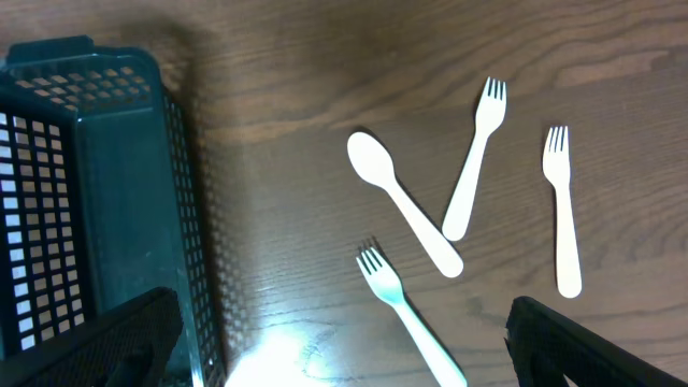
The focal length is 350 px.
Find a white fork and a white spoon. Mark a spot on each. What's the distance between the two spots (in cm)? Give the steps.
White fork: at (490, 111), depth ≈ 32.5 cm
White spoon: at (369, 156), depth ≈ 31.7 cm
Gap across the image ≈ 12.2 cm
Depth gap = 32.5 − 31.7 = 0.8 cm
Total distance = √(gap across the image² + depth gap²) = √(12.2² + 0.8²) = 12.2 cm
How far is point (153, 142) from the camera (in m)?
0.31
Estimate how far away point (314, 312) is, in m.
0.32
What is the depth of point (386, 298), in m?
0.32
